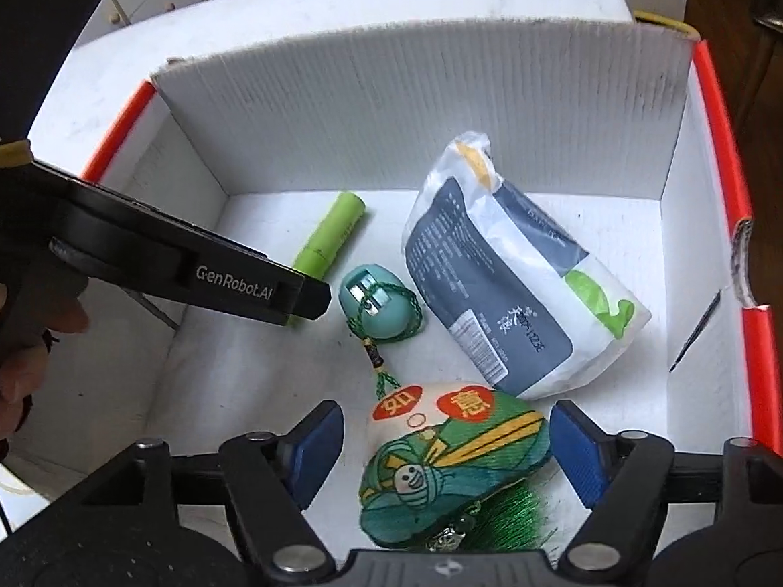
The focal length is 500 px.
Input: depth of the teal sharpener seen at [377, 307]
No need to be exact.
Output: 23 cm
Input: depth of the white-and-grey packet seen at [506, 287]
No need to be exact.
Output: 20 cm
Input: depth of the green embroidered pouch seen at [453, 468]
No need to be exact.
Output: 17 cm
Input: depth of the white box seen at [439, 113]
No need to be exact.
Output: 23 cm
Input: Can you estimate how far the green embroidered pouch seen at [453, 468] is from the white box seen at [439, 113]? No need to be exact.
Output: 16 cm
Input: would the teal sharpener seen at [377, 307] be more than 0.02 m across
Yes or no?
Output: yes
